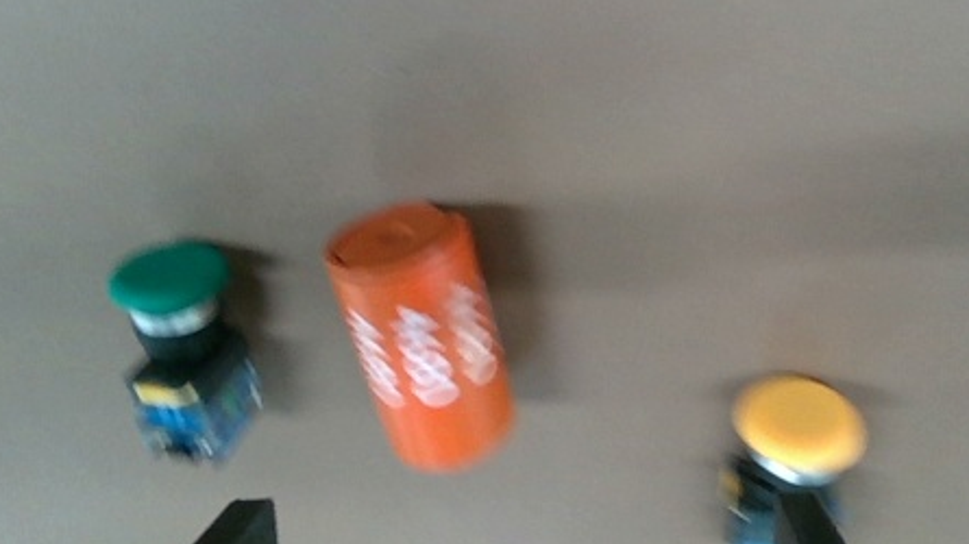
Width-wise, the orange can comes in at 0.044 metres.
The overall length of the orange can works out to 0.089 metres.
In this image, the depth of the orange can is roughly 0.253 metres.
